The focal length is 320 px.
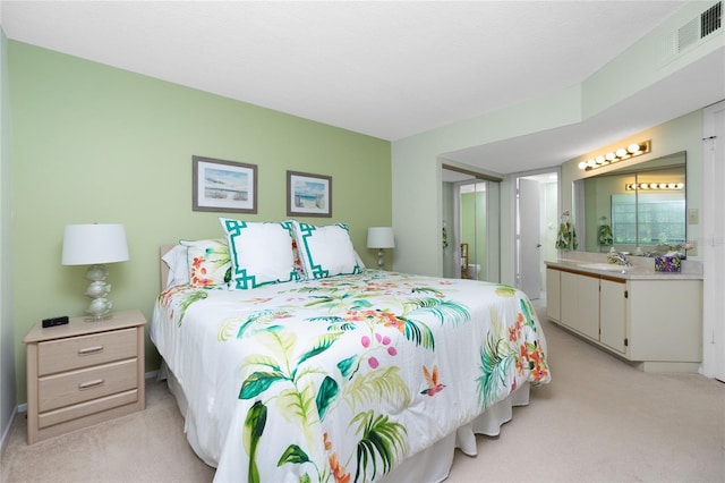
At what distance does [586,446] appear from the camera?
5.54ft

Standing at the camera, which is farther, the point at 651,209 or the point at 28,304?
the point at 651,209

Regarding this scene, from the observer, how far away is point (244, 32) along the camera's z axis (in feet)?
6.59

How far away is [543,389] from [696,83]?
7.45ft

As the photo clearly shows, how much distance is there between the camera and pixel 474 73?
99.3 inches

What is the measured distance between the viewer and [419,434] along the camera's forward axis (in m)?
1.33

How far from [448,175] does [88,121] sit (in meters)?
4.57

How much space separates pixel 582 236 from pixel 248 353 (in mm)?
4254

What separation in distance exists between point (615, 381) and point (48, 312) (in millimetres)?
4102

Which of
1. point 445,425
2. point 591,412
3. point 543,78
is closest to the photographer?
point 445,425

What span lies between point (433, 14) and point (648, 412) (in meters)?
2.76

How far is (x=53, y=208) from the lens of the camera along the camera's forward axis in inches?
85.5

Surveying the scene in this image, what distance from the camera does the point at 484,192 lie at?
5.35 m

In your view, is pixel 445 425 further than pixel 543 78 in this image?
No

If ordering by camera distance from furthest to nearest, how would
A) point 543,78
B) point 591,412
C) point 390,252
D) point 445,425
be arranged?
point 390,252
point 543,78
point 591,412
point 445,425

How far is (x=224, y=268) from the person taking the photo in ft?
7.96

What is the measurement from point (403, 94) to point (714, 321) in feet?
10.1

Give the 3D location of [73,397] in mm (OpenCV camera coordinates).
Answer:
(-1661, 894, 1842)

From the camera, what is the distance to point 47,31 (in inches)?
78.0

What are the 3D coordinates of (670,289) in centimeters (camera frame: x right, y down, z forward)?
(250, 39, 261)

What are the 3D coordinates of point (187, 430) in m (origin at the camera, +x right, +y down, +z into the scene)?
(-0.90, 0.97, 1.65)

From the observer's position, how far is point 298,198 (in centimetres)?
340

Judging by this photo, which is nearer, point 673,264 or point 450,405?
point 450,405
